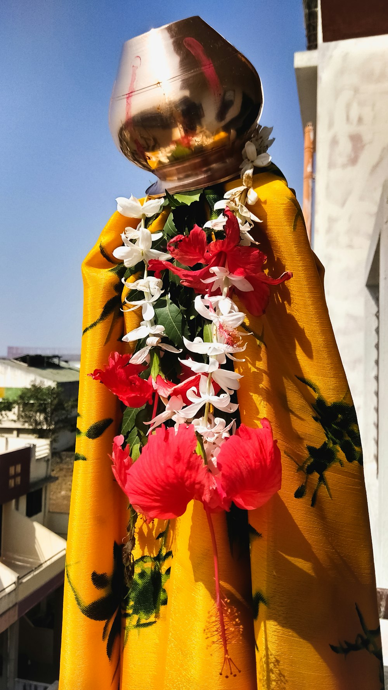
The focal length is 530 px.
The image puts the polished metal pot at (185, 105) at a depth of 37 cm.
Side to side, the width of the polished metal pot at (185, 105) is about 11 cm.
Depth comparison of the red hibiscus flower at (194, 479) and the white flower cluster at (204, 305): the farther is the white flower cluster.
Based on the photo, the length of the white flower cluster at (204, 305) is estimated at 22 cm.
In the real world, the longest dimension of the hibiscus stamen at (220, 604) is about 11 cm.
